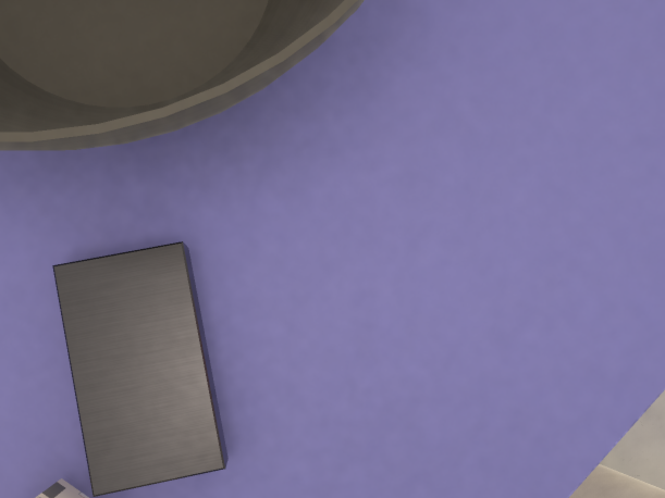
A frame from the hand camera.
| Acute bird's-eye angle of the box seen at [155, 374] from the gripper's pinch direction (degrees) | 80 degrees |
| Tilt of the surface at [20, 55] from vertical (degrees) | 90 degrees |
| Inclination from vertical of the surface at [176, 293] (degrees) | 90 degrees |
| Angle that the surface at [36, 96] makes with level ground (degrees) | 58 degrees |
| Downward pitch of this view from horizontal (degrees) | 79 degrees |
